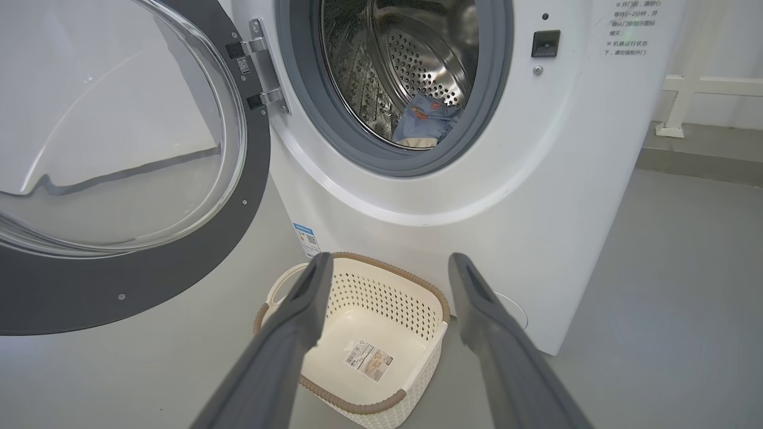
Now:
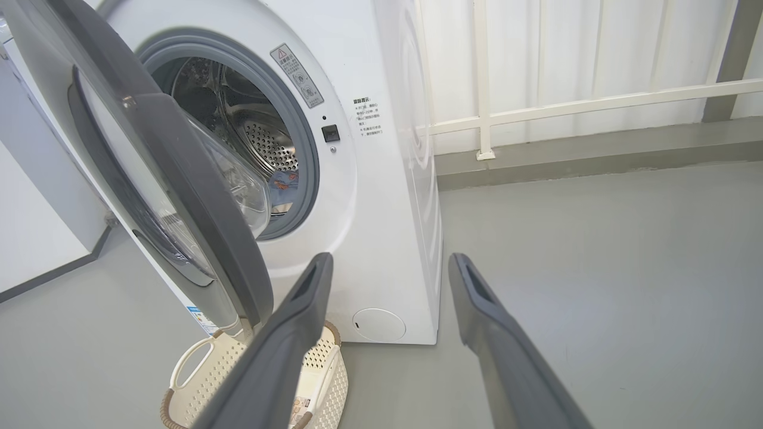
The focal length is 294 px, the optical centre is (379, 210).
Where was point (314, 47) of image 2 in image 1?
out of view
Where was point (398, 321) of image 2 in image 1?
[523, 312]
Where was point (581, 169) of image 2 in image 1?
out of view
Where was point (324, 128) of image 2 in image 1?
[538, 35]
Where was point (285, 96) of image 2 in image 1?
out of view
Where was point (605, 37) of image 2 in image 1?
out of view
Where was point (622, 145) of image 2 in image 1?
out of view
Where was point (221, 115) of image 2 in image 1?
[367, 18]
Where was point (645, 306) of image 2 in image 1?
out of view
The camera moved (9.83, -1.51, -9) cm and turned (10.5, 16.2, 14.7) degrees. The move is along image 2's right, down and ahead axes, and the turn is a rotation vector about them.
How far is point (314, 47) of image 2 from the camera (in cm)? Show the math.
Match in image 1: out of view, so can't triangulate
Depth ≈ 33.3 cm
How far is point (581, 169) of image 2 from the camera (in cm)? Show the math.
Match in image 1: out of view, so can't triangulate
Depth ≈ 103.9 cm
